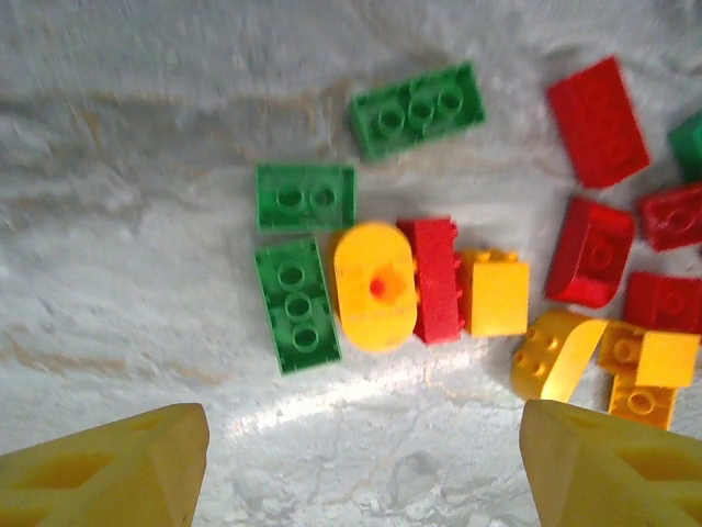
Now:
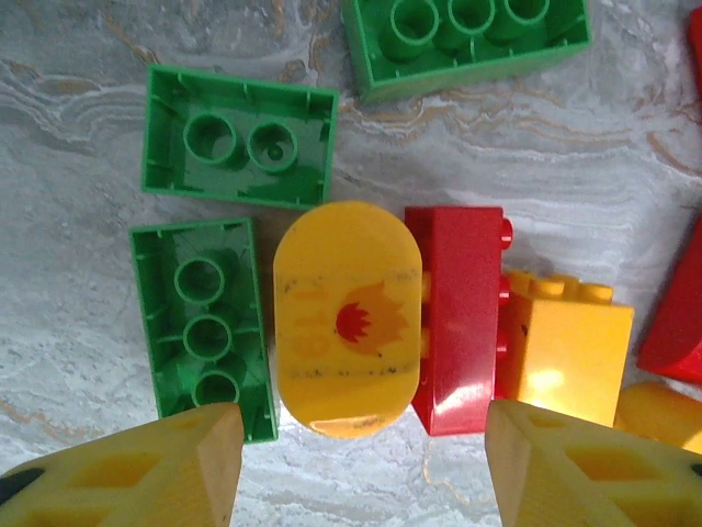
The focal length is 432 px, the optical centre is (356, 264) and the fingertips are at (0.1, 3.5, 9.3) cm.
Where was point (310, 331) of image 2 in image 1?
[356, 295]
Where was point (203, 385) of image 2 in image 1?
[298, 336]
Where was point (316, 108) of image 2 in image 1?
[345, 174]
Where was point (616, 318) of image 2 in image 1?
[520, 270]
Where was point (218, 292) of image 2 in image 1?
[302, 281]
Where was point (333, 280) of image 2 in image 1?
[365, 265]
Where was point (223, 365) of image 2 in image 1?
[308, 323]
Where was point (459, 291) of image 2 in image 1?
[432, 264]
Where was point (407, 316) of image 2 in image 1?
[406, 281]
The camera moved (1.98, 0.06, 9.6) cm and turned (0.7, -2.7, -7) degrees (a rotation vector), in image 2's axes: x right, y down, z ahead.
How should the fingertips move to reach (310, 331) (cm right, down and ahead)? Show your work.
Match in image 1: (356, 295)
Lens distortion: small
With the camera's turn undone = (356, 295) rotated by (-0.7, 2.7, 7) degrees = (372, 301)
Disparity in x = 372 - 310 = 62 px
Pixels from centre = 372 - 356 = 16 px
Depth = (focal length * move right - pixels from centre * move ahead) / disparity = (432 * 1.98 - 16 * 9.6) / 62 = (855.36 - 153.6) / 62 = 701.76 / 62 = 11.3 cm
Right of the camera = (x - centre x) * depth / focal length = (310 - 356) * 11.3 / 432 = -1.2 cm
Down from the camera = (y - centre y) * depth / focal length = (331 - 264) * 11.3 / 432 = 1.8 cm
Offset = (right, down, depth) - fingertips = (-1.2, 1.8, 11.3) - (0.1, 3.5, 9.3) = (-1.3, -1.7, 2.0) cm
If I closed now, would that point be between the fingertips? no
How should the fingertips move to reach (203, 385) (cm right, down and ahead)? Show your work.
Match in image 1: (298, 336)
Lens distortion: small
With the camera's turn undone = (298, 336) rotated by (-0.7, 2.7, 7) degrees = (310, 335)
Disparity in x = 310 - 203 = 107 px
Pixels from centre = 310 - 356 = -46 px
Depth = (focal length * move right - pixels from centre * move ahead) / disparity = (432 * 1.98 - (-46) * 9.6) / 107 = (855.36 - (-441.6)) / 107 = 1296.96 / 107 = 12.1 cm
Right of the camera = (x - centre x) * depth / focal length = (203 - 356) * 12.1 / 432 = -4.3 cm
Down from the camera = (y - centre y) * depth / focal length = (385 - 264) * 12.1 / 432 = 3.4 cm
Offset = (right, down, depth) - fingertips = (-4.3, 3.4, 12.1) - (0.1, 3.5, 9.3) = (-4.4, -0.1, 2.8) cm
If I closed now, would that point be between the fingertips? no
